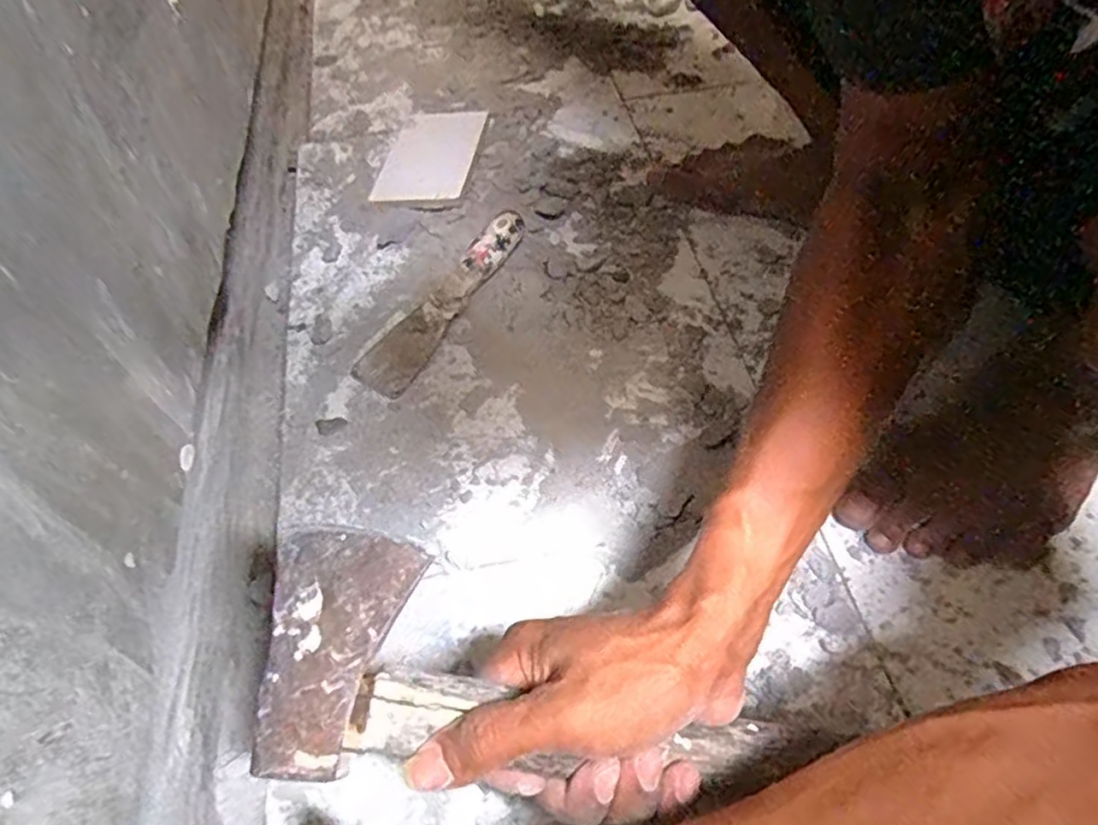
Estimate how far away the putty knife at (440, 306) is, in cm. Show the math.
Edges: (521, 217), (370, 388)
Physical span across the view ≈ 17.9 cm
Span in the image = √((521 - 370)² + (388 - 217)²) = 228 px
Focal length ≈ 680 px
Depth = focal length · physical span / span in the image = 680 · 17.9 / 228 = 53.4 cm
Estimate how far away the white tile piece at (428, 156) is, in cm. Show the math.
Edges: (369, 200), (486, 111)
Physical span across the view ≈ 14.3 cm
Span in the image = √((486 - 369)² + (200 - 111)²) = 147 px
Depth = focal length · physical span / span in the image = 680 · 14.3 / 147 = 66.1 cm
